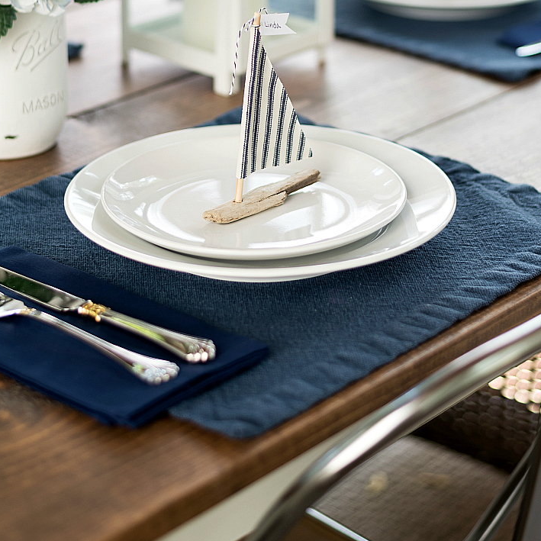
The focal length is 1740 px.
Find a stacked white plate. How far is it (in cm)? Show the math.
Location: (274, 239)
Endpoints: (65, 205), (452, 205)
Apparent span = 452 − 65 = 387 px
Physical span ≈ 27.1 cm
Distance = focal length × physical span / apparent span = 1740 × 27.1 / 387 = 121.8 cm
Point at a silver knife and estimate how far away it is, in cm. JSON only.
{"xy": [94, 310], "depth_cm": 111.7}
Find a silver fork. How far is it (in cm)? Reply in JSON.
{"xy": [8, 305], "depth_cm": 112.9}
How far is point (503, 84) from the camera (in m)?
1.588
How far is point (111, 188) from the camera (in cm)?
122.3
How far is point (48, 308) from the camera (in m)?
1.130
